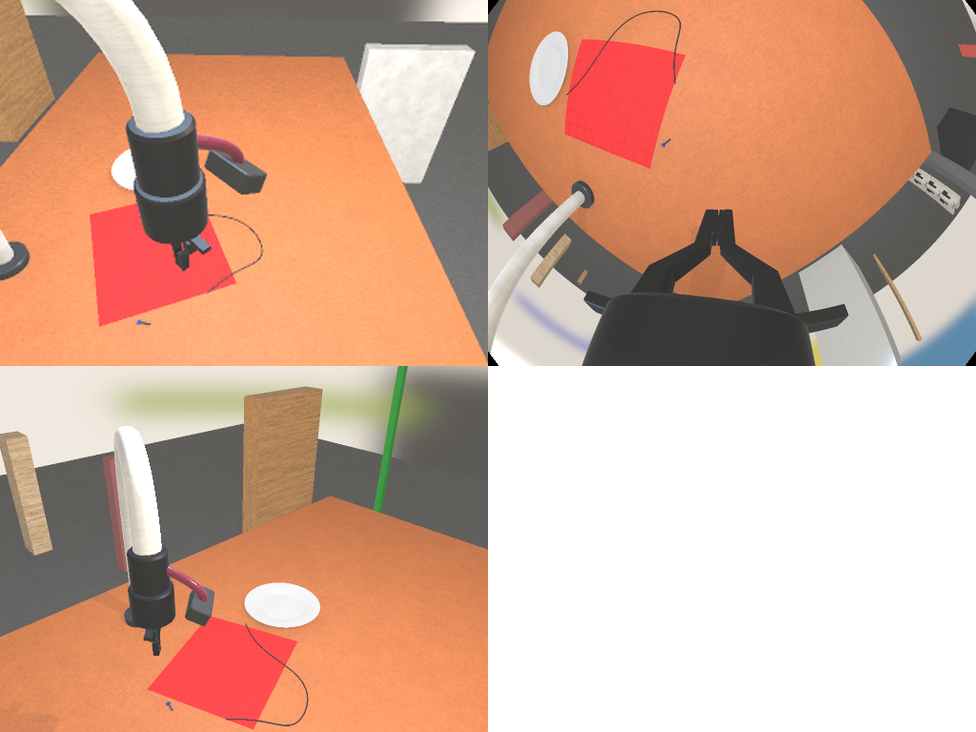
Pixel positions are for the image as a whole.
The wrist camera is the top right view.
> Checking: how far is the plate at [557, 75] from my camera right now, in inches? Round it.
Around 11 inches
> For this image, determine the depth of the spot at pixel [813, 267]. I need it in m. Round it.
Around 1.78 meters
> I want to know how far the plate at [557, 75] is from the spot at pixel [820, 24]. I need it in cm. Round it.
Around 67 centimeters
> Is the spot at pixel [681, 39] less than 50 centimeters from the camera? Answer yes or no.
Yes
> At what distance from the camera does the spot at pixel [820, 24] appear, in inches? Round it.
Around 10 inches
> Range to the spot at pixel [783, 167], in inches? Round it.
Around 16 inches
